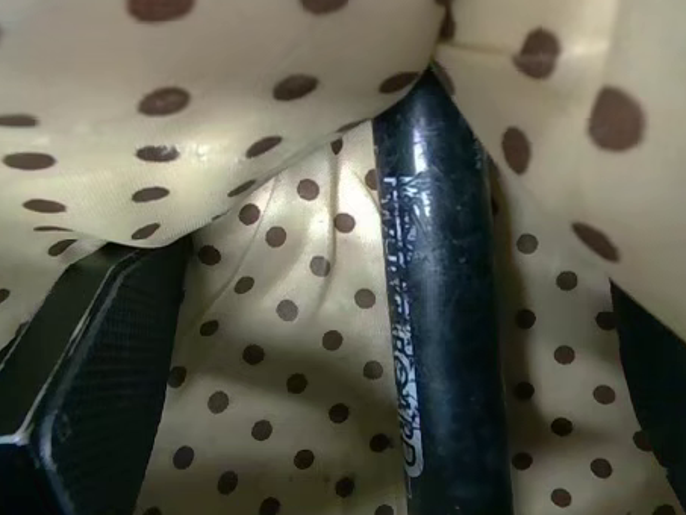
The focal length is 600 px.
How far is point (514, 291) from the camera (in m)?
0.099
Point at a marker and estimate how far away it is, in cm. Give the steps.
Location: (442, 327)
Endpoints: (389, 320), (499, 310)
Size in pixels = sqrt((499 - 389)^2 + (320 - 310)^2) = 110 px
Real size ≈ 1.6 cm
Depth = focal length * real size / size in pixels = 600 * 1.6 / 110 = 8.7 cm
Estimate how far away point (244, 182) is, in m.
0.075
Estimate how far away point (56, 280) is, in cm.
7.8
